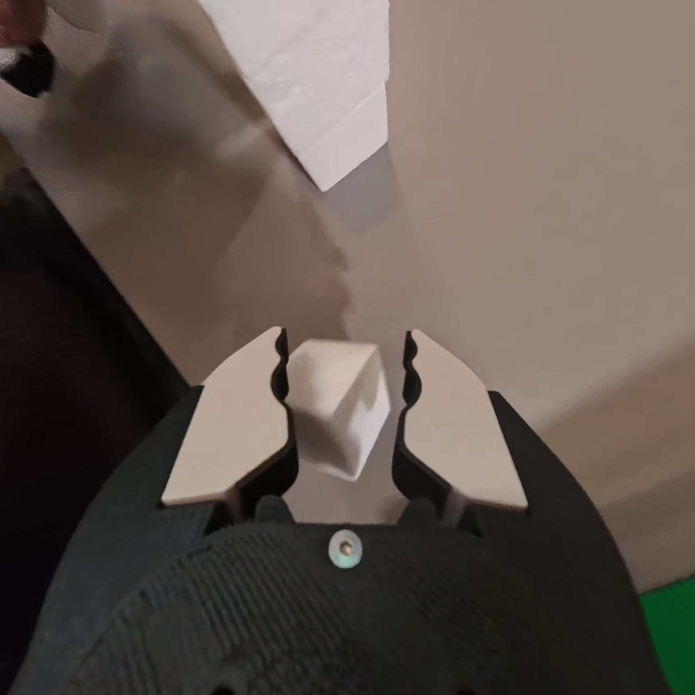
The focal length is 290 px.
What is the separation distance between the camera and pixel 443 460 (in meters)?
0.070

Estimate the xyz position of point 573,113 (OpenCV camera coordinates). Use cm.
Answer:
(11.9, -12.3, 15.4)

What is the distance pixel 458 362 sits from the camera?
4.16 inches

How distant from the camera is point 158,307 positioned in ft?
0.697

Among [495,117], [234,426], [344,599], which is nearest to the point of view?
[344,599]

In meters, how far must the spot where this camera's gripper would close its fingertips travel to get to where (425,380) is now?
0.059

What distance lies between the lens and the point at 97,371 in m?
0.232

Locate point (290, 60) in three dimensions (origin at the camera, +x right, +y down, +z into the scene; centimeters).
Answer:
(-1.7, -8.6, 8.7)

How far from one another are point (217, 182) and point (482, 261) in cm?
17.6

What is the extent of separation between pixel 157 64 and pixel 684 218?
318 millimetres

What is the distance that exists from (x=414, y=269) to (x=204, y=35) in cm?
18.9

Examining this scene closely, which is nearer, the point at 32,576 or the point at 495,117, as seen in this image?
the point at 495,117

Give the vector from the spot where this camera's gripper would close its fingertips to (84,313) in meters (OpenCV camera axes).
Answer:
(-0.213, -0.021, 0.091)

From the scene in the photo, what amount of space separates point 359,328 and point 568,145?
151 mm

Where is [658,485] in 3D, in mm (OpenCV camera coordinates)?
(192, 85, 180)

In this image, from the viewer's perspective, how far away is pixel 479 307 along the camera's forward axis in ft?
0.586

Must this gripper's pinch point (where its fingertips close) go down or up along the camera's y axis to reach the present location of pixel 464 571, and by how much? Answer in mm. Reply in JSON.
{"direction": "down", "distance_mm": 44}

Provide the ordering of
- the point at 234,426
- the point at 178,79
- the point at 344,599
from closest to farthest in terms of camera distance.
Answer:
the point at 344,599 → the point at 234,426 → the point at 178,79

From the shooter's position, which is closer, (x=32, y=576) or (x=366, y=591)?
(x=366, y=591)

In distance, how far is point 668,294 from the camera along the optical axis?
0.531 ft

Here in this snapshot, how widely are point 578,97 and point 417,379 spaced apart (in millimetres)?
180

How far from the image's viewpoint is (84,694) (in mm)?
36

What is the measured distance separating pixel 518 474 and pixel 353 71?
0.459 ft

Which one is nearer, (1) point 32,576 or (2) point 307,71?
(2) point 307,71

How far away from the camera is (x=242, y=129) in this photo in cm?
18.2

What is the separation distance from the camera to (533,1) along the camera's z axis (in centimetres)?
14.8

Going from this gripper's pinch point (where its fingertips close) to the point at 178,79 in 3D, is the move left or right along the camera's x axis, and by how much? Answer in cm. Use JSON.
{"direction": "left", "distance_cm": 10.5}
